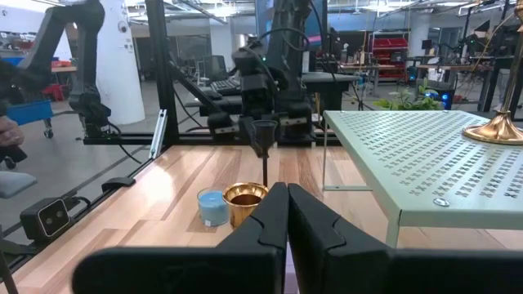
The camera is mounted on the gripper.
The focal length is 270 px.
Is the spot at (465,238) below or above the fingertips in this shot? below
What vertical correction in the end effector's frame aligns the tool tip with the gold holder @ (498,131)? down 0.030 m
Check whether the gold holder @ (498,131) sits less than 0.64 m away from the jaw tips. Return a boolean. true
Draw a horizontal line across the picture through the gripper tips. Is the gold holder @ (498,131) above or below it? above
